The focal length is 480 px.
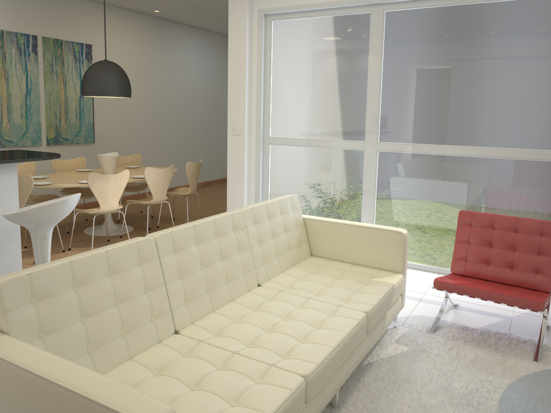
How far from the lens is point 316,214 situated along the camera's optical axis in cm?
538

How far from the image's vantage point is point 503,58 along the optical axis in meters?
4.21

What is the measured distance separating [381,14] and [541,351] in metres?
3.29

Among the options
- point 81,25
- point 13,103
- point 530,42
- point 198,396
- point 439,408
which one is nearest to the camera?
point 198,396

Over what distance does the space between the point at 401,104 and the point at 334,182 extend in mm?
1100

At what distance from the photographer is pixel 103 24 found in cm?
730

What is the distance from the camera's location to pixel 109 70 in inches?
223

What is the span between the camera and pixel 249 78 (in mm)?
5427

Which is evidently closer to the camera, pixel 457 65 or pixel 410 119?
pixel 457 65

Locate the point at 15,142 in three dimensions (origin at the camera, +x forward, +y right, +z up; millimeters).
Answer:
(6318, -3469, 848)

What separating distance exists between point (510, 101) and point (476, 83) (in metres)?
0.34

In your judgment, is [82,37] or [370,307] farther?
[82,37]

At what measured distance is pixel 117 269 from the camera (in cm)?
218

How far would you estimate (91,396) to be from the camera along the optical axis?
1.37 meters

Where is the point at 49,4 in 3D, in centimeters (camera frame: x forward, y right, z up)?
(648, -314, 281)

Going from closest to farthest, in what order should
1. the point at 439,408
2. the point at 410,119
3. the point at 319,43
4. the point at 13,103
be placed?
the point at 439,408, the point at 410,119, the point at 319,43, the point at 13,103

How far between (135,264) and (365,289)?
4.94ft

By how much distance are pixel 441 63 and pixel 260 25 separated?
2054 mm

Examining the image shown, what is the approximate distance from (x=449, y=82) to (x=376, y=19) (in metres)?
0.97

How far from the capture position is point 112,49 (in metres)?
7.50

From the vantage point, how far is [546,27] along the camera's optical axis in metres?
4.00

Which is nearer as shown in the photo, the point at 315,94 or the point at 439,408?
the point at 439,408

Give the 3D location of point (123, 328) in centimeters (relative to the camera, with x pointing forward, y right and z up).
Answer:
(216, -68, -54)
